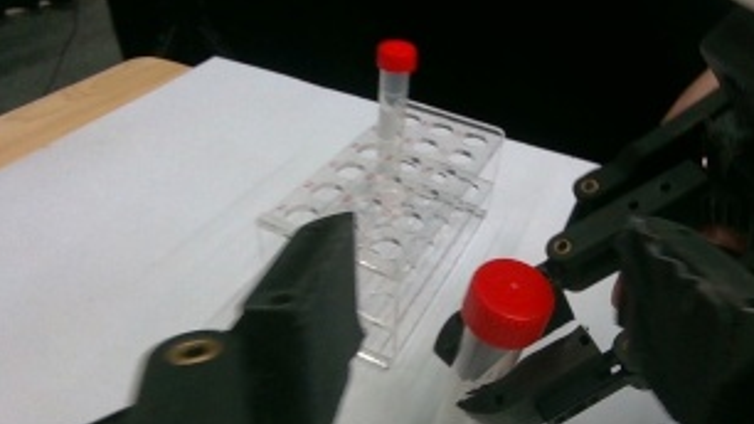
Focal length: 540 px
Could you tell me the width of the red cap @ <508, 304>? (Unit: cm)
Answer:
2.1 centimetres
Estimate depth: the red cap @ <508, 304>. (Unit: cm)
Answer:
12.8 centimetres
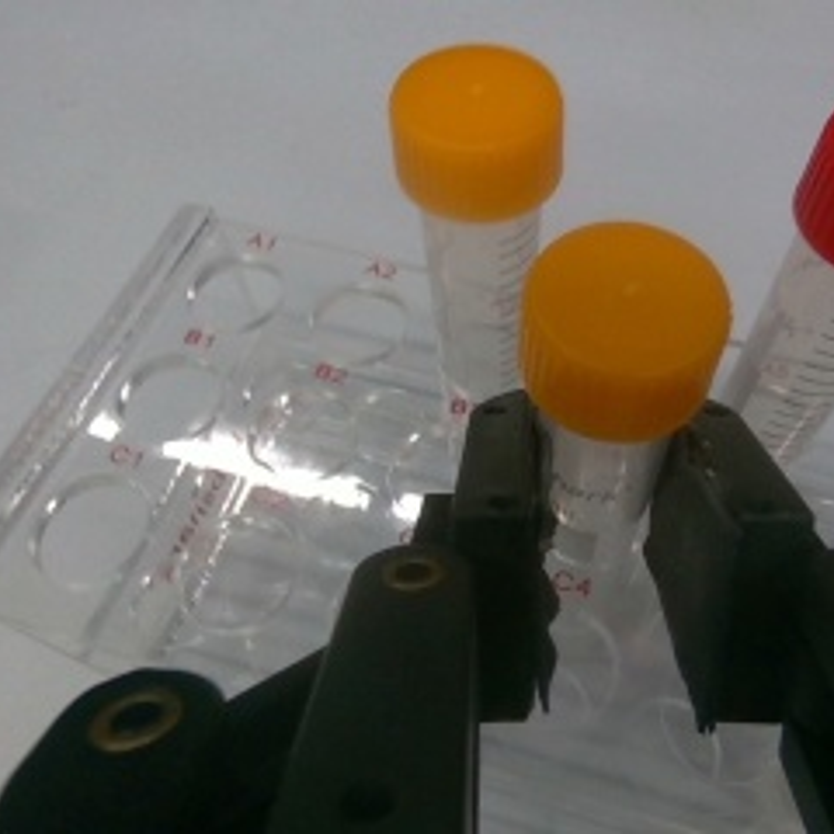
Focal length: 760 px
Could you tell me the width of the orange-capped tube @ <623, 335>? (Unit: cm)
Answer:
1.5 centimetres
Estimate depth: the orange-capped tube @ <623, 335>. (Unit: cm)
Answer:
5.9 centimetres
